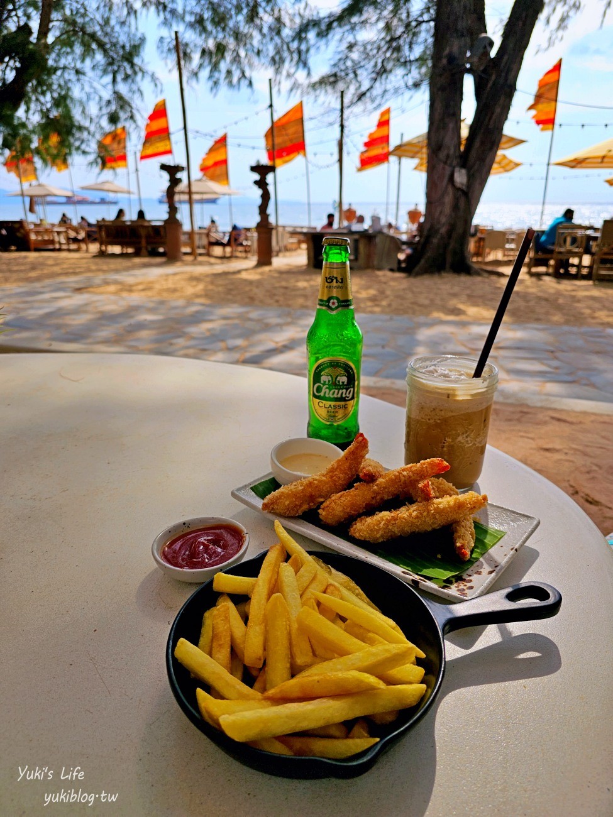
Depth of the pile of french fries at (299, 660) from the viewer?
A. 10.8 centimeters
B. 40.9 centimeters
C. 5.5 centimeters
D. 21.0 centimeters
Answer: B
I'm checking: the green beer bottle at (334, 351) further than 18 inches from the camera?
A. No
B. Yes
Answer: B
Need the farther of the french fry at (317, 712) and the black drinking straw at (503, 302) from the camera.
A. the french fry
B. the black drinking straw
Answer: B
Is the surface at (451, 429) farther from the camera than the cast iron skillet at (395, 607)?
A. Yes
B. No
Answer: A
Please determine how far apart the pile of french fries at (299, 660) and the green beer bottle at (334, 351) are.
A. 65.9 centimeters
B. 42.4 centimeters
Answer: B
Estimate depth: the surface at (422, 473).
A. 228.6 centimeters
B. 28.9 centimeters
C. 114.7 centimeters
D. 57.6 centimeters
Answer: D
